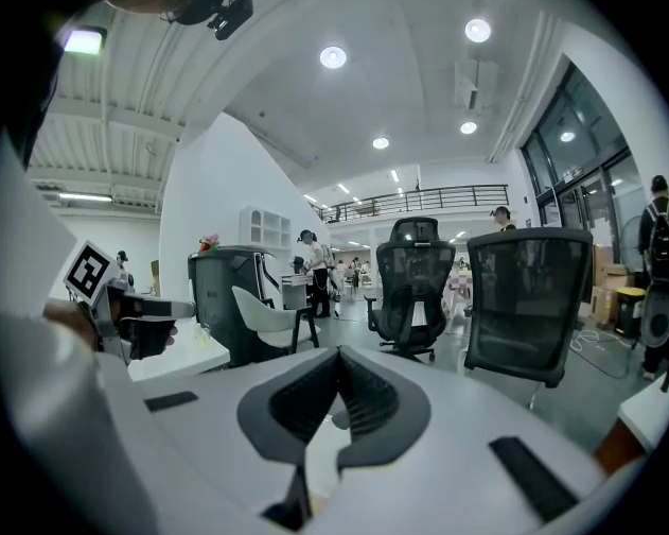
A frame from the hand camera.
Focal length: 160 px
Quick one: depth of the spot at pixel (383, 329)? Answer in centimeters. 99.1 cm
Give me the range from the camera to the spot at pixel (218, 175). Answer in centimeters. 200.5 cm
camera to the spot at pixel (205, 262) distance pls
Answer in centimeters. 105.7 cm
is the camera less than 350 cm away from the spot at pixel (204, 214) yep
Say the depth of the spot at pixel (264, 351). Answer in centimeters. 123.1 cm
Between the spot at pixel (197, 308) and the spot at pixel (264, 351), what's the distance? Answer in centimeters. 70.1 cm
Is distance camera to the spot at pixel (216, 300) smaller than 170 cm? yep
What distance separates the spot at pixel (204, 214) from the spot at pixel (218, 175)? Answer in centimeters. 70.9 cm
